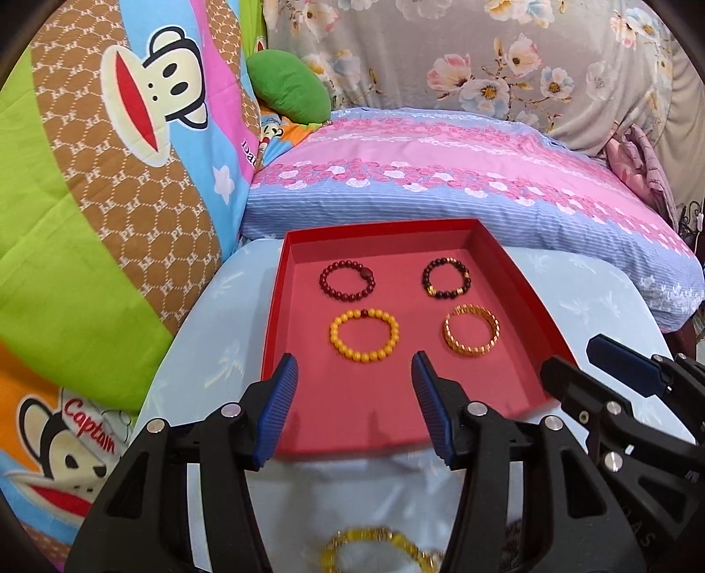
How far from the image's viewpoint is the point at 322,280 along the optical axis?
0.994 ft

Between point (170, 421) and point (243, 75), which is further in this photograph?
point (243, 75)

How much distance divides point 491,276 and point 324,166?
0.364 m

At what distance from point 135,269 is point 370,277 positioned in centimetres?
26.0

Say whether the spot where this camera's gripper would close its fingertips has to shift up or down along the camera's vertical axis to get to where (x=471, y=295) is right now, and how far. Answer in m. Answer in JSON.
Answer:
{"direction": "up", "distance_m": 0.025}

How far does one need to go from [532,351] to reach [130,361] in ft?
1.301

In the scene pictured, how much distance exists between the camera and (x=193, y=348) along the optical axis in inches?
9.64

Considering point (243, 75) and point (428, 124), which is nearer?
point (243, 75)

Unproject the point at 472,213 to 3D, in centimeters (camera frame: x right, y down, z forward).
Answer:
(18.2, -11.1, 37.2)

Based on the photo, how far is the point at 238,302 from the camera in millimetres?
292

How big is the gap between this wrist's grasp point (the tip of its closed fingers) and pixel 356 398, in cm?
9.5

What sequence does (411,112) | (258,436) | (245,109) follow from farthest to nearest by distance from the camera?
(411,112) > (245,109) > (258,436)

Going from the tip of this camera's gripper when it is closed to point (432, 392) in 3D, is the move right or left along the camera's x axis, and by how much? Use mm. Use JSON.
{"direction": "right", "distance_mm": 28}

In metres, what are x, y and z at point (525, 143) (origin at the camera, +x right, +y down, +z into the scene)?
(0.583, -0.482, 0.686)

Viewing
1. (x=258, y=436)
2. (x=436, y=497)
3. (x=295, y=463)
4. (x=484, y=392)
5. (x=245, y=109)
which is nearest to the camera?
(x=258, y=436)

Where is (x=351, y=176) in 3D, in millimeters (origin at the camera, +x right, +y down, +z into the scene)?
(-2, -189, 439)

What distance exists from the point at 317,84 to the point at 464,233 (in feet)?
2.494

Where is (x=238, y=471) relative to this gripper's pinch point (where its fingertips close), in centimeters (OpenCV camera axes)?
(-2.8, 1.1, -7.9)

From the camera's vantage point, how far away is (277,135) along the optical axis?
0.572m

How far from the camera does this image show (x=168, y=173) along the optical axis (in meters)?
0.244

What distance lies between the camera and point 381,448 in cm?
17.6

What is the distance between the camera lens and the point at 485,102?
0.813 metres

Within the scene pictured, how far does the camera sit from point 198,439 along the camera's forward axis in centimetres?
6.5

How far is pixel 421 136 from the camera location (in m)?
0.650

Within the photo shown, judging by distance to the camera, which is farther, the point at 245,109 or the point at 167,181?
the point at 245,109

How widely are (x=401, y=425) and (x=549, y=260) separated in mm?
314

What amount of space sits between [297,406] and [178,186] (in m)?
0.277
